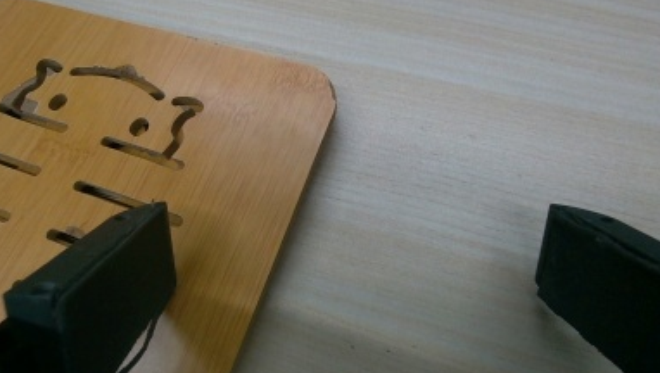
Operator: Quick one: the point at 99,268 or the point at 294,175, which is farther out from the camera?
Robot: the point at 294,175
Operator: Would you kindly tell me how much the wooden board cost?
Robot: I'm sorry, but I can't tell its price from a photo.
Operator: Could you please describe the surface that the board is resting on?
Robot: It is a pale, greyish surface with a streaky, wood-like grain.
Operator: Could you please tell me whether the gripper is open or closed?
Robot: It is open.
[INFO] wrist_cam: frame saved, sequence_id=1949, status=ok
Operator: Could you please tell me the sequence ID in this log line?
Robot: It is 1949.
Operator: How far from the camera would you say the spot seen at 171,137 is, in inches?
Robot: 4.5 inches
